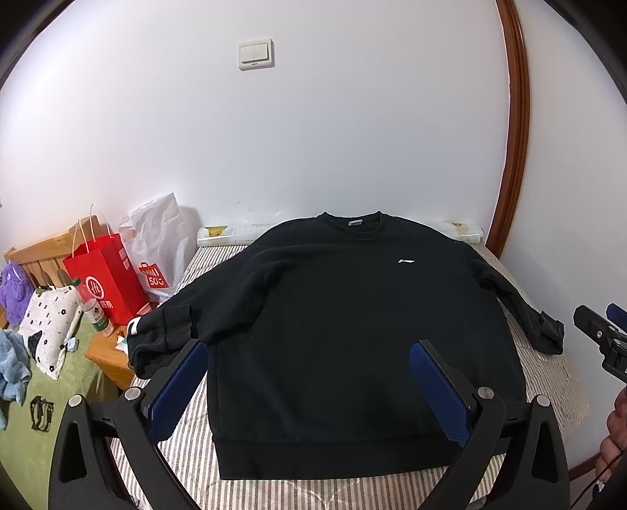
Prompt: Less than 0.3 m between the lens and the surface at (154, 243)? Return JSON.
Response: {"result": false}

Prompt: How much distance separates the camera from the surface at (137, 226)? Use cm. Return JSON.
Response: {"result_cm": 51.3}

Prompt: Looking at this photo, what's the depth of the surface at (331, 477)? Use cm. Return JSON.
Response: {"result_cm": 19.1}

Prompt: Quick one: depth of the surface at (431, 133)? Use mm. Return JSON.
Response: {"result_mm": 529}

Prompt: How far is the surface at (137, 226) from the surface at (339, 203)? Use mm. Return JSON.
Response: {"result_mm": 560}

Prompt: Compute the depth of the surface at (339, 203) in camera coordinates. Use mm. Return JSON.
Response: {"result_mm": 653}

